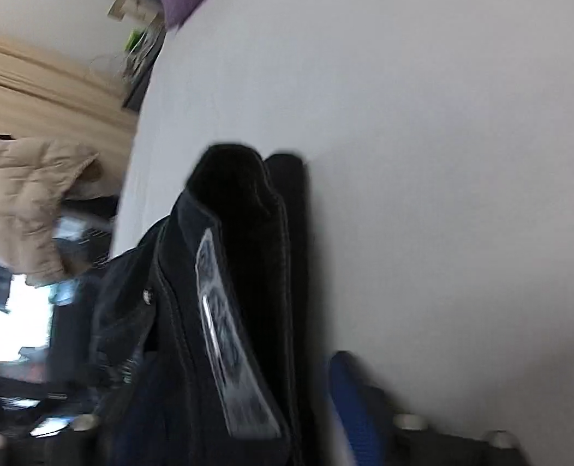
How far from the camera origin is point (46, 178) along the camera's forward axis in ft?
3.55

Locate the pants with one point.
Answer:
(244,328)

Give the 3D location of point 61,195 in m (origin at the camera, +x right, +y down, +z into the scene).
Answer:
(-0.860, -0.170, 1.099)

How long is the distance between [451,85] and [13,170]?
4.710 feet

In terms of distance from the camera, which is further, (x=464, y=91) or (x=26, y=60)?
(x=26, y=60)

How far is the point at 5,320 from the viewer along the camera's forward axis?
2036mm

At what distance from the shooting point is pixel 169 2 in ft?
2.75

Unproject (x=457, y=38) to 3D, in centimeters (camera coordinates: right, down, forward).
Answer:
(12.2, -13.7, 18.6)

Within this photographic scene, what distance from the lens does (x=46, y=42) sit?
148.5 centimetres

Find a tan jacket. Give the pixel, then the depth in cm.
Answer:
(21, 203), 96.8 cm

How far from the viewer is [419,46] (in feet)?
0.69

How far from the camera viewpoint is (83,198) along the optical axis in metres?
1.29

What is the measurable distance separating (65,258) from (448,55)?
1427 millimetres

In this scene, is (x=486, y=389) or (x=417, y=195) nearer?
(x=486, y=389)

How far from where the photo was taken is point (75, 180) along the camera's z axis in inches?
46.51

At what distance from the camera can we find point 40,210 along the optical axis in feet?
3.33

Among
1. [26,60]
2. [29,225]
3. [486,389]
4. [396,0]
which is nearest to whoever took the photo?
[486,389]

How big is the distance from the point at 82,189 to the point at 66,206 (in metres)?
0.10

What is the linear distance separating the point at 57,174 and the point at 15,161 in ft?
0.66
